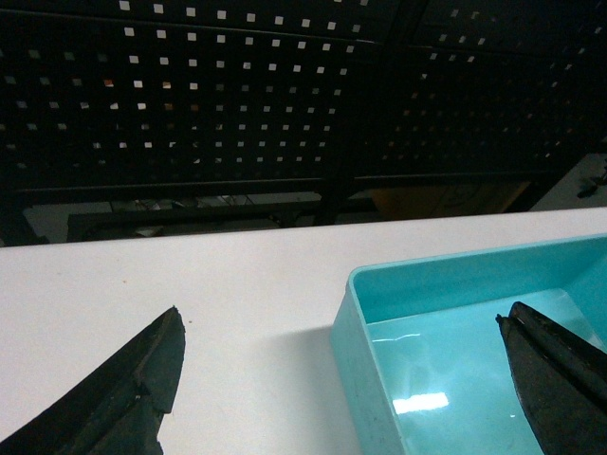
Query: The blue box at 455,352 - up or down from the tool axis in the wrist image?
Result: In the wrist camera image, pointing straight at the blue box at 455,352 requires the gripper to move down.
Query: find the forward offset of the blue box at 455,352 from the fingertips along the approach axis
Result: Measured along the approach axis, the fingertips are short of the blue box at 455,352 by 7.2 inches.
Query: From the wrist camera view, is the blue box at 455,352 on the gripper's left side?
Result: No.
